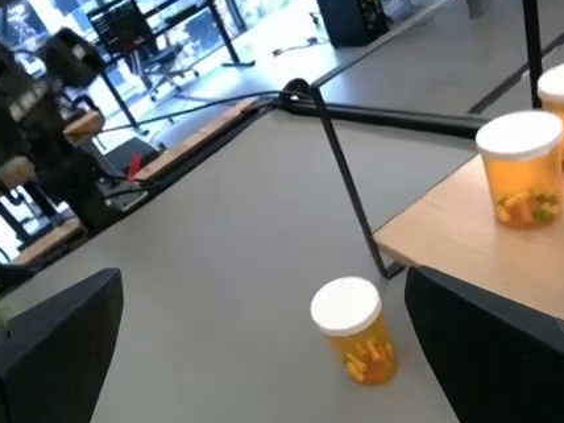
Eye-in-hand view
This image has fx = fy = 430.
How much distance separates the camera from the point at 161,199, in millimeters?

Estimated at 678 millimeters.

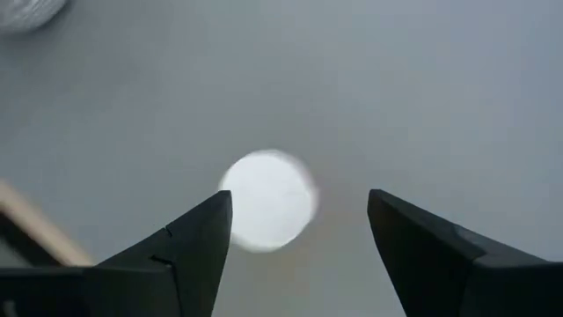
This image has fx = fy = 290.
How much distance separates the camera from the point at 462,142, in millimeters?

Estimated at 197 millimeters.

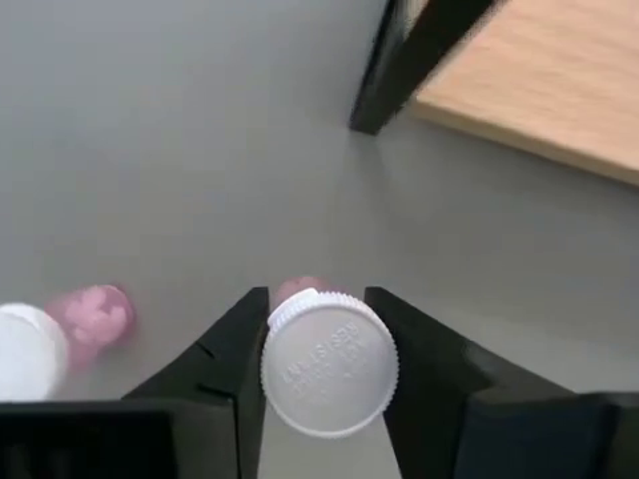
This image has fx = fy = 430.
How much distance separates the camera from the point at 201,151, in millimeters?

Estimated at 164 millimeters.

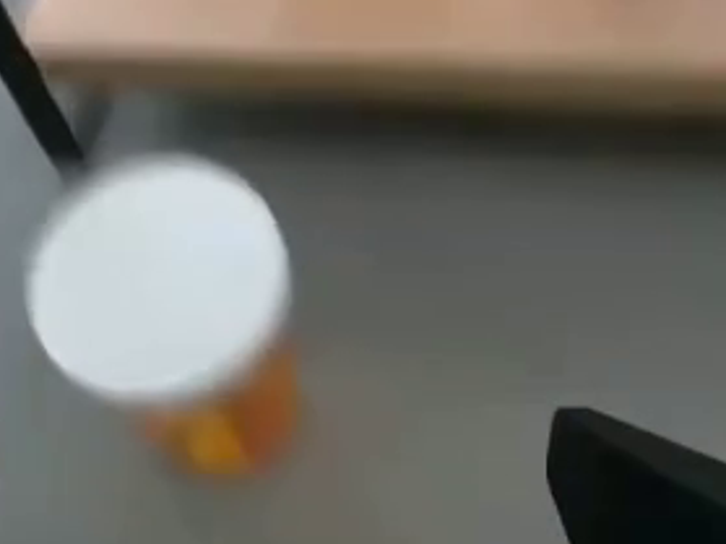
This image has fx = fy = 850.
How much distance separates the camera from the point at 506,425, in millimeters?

Estimated at 209 millimeters.

